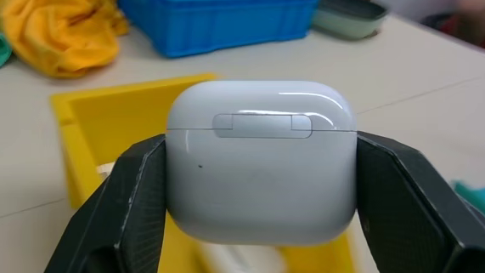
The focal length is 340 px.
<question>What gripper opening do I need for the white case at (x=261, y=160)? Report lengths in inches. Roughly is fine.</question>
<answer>2 in</answer>
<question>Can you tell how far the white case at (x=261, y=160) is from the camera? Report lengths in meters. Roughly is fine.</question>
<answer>0.09 m</answer>
